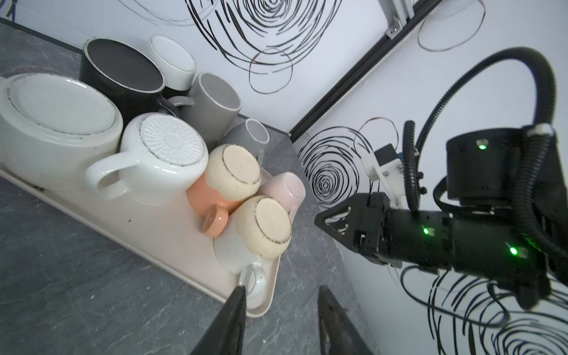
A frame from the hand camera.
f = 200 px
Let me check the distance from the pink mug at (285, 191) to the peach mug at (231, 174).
Roughly 9.8 cm.

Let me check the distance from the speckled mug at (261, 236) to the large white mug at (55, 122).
Roughly 22.0 cm.

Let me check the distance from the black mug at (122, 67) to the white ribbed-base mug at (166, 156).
Roughly 11.5 cm.

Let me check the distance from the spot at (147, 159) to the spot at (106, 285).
Roughly 12.9 cm.

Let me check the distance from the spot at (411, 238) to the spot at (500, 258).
Roughly 6.3 cm.

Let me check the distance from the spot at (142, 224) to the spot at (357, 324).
Roughly 45.6 cm.

